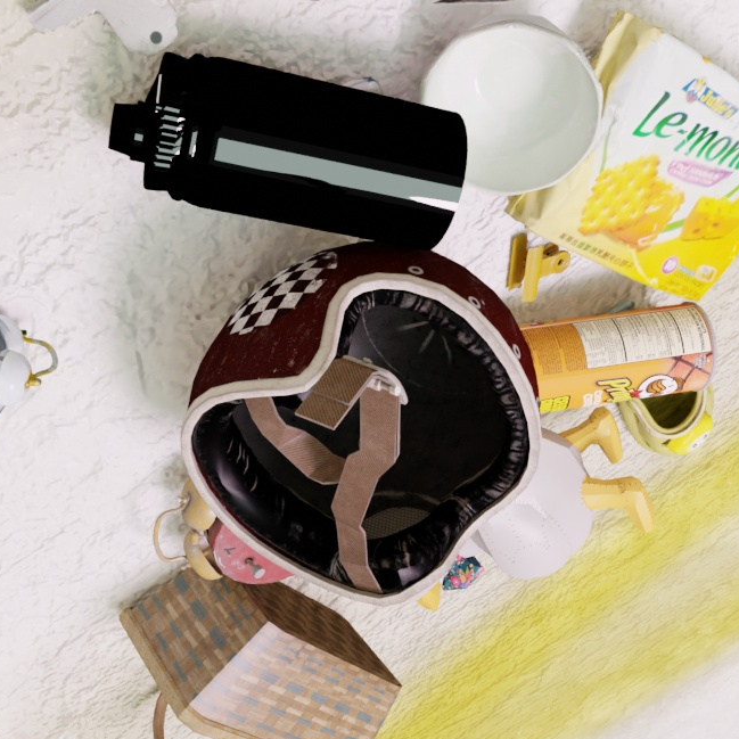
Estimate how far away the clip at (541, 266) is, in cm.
82.4
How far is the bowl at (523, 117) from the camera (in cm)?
67.9
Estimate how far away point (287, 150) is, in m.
0.575
